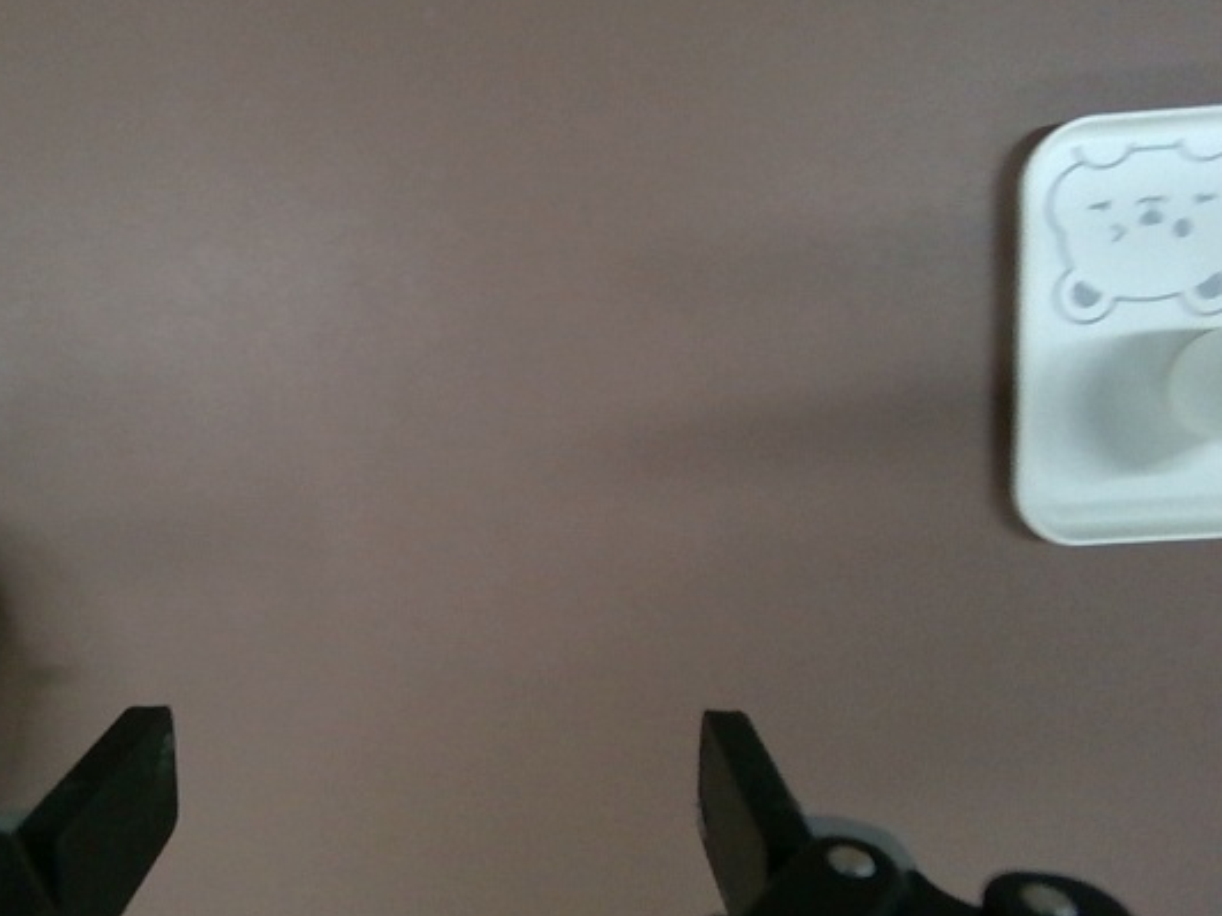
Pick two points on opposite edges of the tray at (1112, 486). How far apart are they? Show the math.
True span ≈ 22.3 cm
Edges: (1116, 113), (1116, 542)
Span in the image = 542 - 113 = 429 px
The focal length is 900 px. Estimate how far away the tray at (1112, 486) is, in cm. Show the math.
Depth = focal length · true span / span in the image = 900 · 22.3 / 429 = 46.8 cm
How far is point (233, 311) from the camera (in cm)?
49.0
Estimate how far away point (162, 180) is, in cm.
48.1
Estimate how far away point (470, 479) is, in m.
0.498
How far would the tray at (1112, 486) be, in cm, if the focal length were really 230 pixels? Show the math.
Depth = focal length · true span / span in the image = 230 · 22.3 / 429 = 12.0 cm
